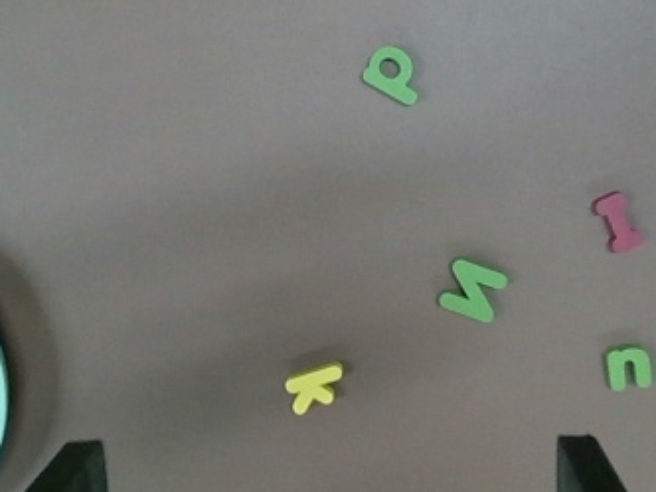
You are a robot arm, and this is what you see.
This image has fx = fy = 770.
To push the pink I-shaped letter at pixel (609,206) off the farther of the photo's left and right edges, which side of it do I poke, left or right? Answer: Right
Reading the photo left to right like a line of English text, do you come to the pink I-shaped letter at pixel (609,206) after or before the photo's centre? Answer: After
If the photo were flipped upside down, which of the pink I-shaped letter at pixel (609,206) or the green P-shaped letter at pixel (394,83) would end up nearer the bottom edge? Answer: The green P-shaped letter
